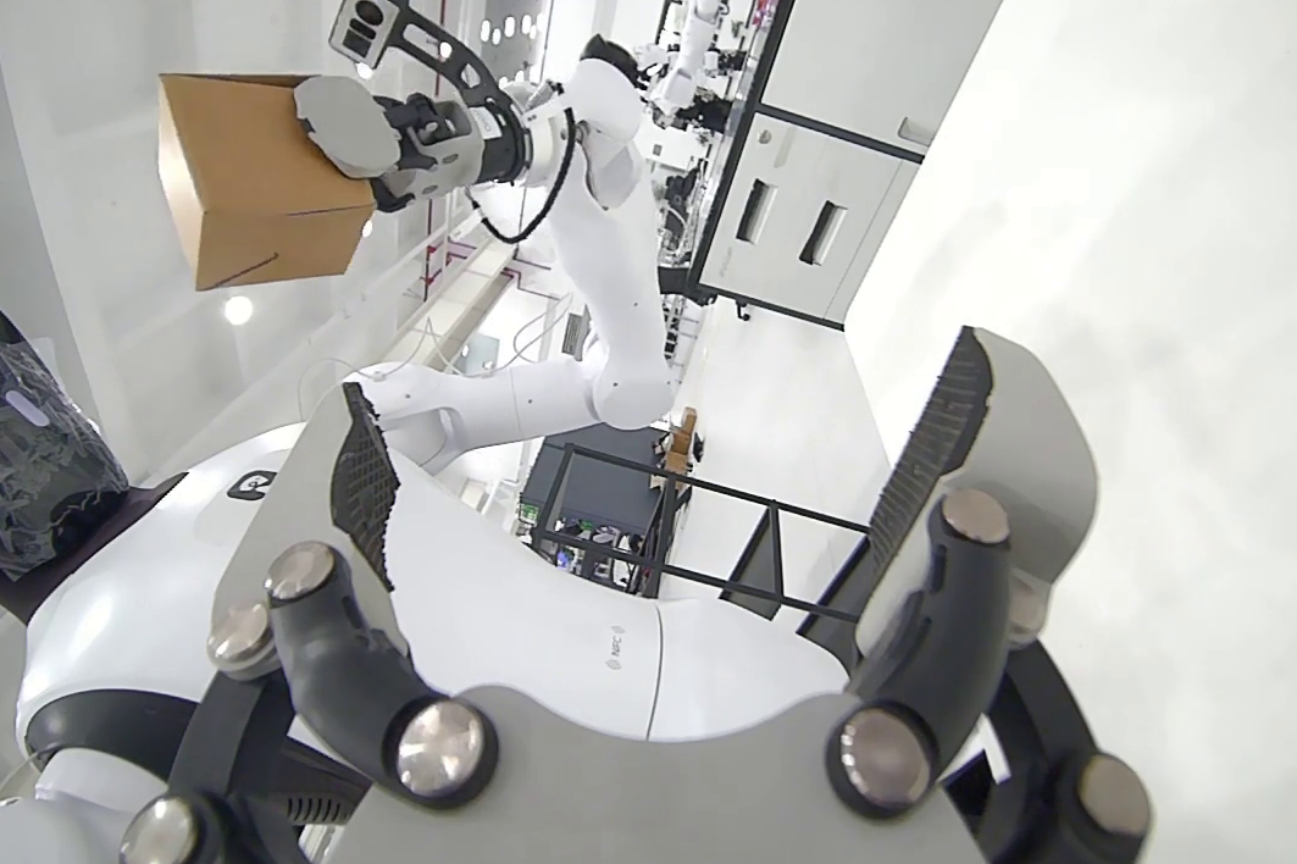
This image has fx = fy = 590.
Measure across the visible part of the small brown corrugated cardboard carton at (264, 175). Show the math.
Actual size ≈ 10.8 cm
Opposite edges: (253, 76), (277, 280)
Size in pixels = √((277 - 253)² + (280 - 76)²) = 205 px
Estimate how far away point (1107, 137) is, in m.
0.416
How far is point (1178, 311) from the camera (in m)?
0.321
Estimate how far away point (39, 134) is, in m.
3.162
